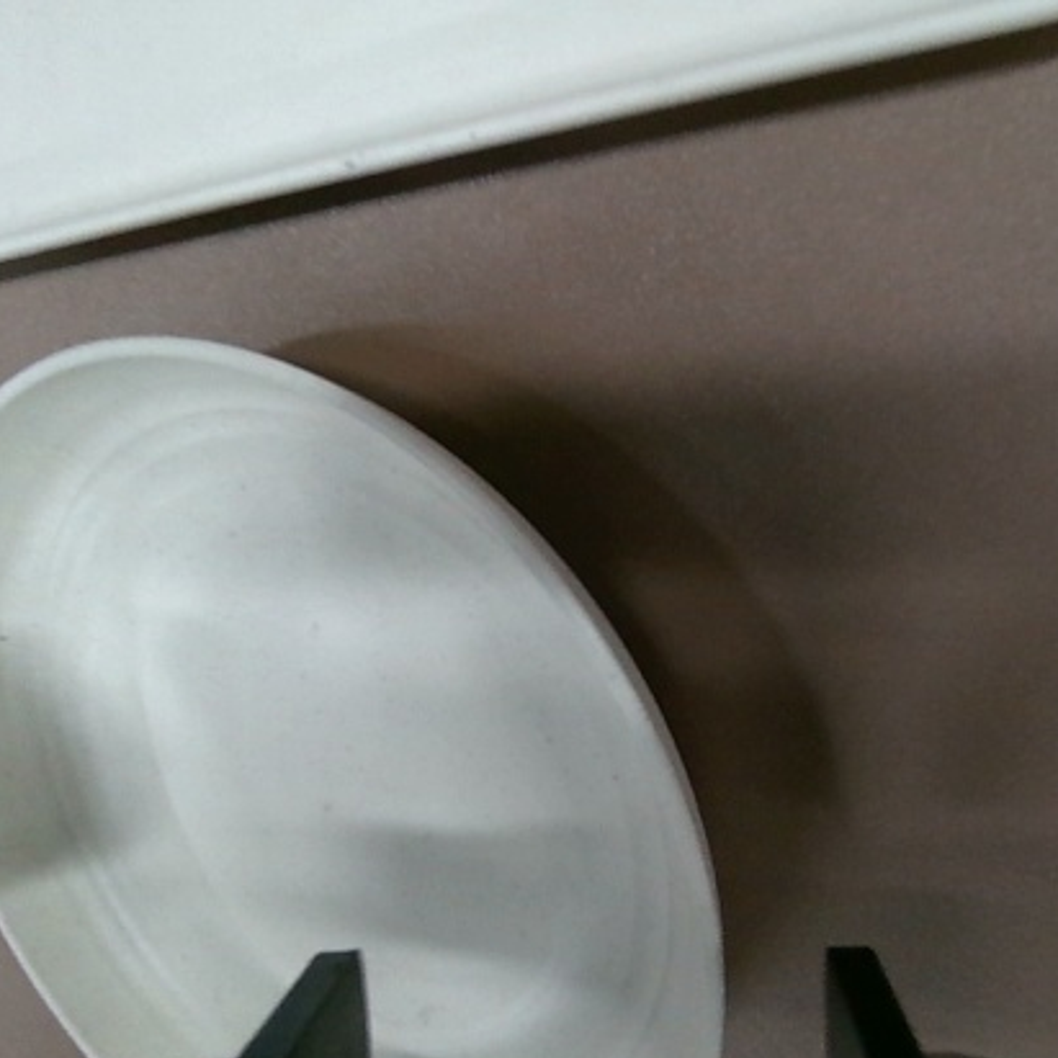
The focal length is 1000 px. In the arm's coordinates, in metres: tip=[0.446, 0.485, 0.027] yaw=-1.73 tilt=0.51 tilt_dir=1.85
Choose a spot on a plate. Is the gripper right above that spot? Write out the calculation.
Plate: pixel (274, 701)
Where the gripper would land: (660, 905)
Gap right in the picture: about -0.092 m
Gap up in the picture: about 0.025 m
Picture right, in the arm's axes = (cos(yaw), sin(yaw)) = (cos(-1.73), sin(-1.73)) = (-0.159, -0.987)
Picture up, in the arm's axes = (-sin(yaw), cos(yaw)) = (0.987, -0.159)
Move = gap right * picture right + gap up * picture up = -0.092 * (-0.159, -0.987) + 0.025 * (0.987, -0.159) = (0.039, 0.087) m
New position = tip + move = (0.446, 0.485) + (0.039, 0.087) = (0.485, 0.572) m
Length of the move = sqrt(0.039^2 + 0.087^2) = 0.095 m
Lined up (within 0.02 m)? 0.095 >= 0.02, so no
